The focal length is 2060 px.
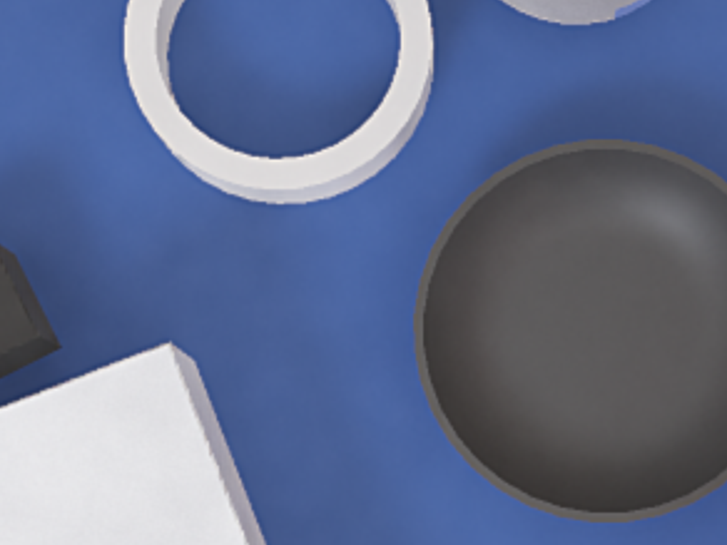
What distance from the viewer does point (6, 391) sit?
2.175 ft

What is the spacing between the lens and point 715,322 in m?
0.648

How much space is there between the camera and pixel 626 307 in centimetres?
65.2

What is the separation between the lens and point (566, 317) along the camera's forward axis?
0.652 meters

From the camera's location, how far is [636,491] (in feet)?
2.074
